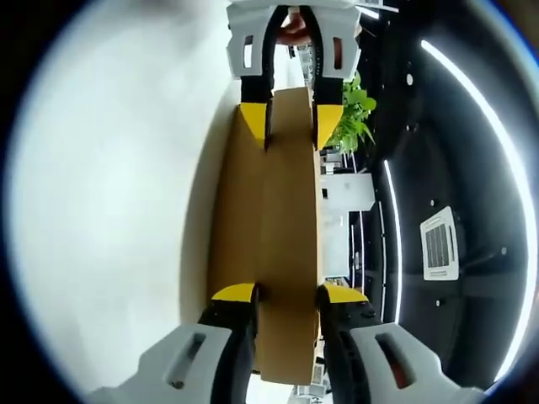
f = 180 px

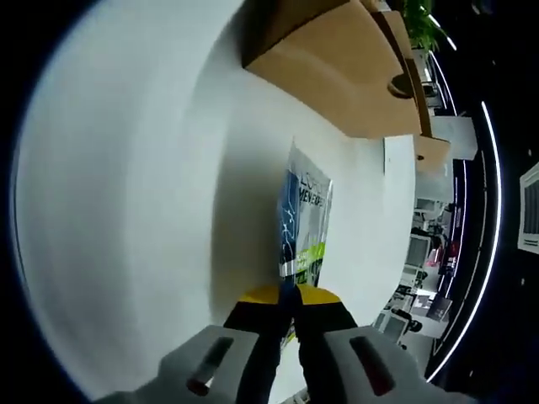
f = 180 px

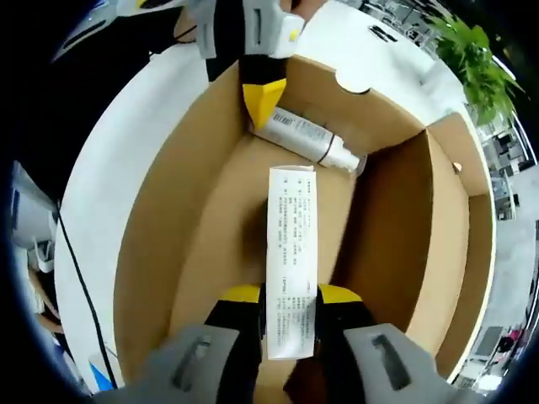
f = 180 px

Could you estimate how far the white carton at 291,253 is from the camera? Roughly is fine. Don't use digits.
nine centimetres

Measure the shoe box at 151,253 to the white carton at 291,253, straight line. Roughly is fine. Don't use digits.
eight centimetres

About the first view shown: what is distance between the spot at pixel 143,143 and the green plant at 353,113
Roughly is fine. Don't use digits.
seventy-one centimetres

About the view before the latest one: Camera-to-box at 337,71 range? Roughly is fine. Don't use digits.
nine centimetres

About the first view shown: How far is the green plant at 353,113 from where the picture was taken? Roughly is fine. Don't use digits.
fifty-nine centimetres

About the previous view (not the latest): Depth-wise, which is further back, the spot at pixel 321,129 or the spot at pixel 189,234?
the spot at pixel 321,129

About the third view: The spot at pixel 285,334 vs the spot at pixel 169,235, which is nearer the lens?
the spot at pixel 285,334

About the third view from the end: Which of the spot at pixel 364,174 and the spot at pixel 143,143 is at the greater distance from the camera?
the spot at pixel 364,174

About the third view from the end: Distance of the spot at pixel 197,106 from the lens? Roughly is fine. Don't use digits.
thirteen centimetres

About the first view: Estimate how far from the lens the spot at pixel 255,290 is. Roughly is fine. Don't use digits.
ten centimetres

